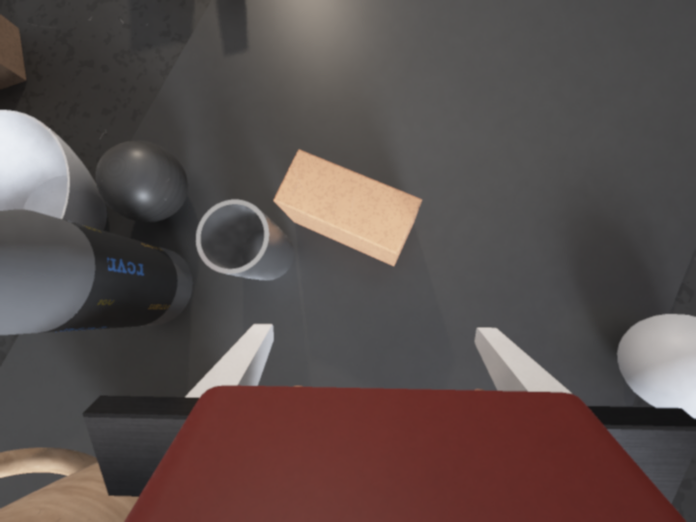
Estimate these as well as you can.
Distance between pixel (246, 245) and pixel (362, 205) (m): 0.077
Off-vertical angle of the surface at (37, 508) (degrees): 0
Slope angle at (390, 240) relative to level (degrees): 0
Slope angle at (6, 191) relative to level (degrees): 62
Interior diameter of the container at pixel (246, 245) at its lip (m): 0.029
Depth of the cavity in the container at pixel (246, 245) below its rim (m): 0.043
